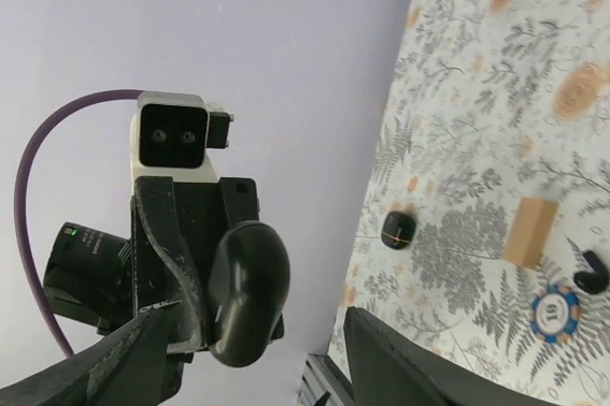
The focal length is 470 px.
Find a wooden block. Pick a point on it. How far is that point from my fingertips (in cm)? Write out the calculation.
Where the fingertips would meet: at (254, 319), depth ≈ 14.9 cm
Wooden block: at (533, 221), depth ≈ 33.3 cm
Forward = object depth - fingertip depth = 33.3 - 14.9 = 18.4 cm
Right of the fingertips ≈ 20.0 cm
Down from the fingertips ≈ -4.7 cm
Distance = sqrt(forward^2 + right^2 + down^2) = sqrt(18.4^2 + 20.0^2 + (-4.7)^2) = 27.6 cm
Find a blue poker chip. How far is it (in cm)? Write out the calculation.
Position in the image: (555, 304)
Edge pixels: (555, 284), (555, 343)
Span in pixels = 343 - 284 = 59 px
Actual span ≈ 4.0 cm
Depth = focal length * actual span / span in pixels = 470 * 4.0 / 59 = 31.9 cm
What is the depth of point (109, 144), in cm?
74.2
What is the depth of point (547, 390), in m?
0.31
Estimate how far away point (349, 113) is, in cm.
78.3
